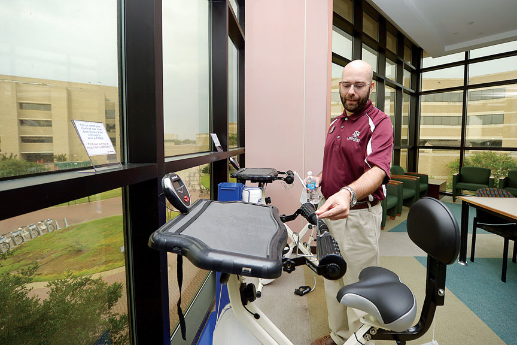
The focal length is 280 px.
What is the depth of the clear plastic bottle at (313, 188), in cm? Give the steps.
Edges: (310, 171), (314, 205)
Physical size ≈ 26.5 cm
Size in the image = √((314 − 310)² + (205 − 171)²) = 34 px
Depth = focal length × physical size ÷ size in the image = 280 × 26.5 ÷ 34 = 218.2 cm
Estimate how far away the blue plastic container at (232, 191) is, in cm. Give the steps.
Edges: (217, 186), (245, 186)
Physical size ≈ 20.0 cm
Size in the image = 245 − 217 = 28 px
Depth = focal length × physical size ÷ size in the image = 280 × 20.0 ÷ 28 = 200.0 cm
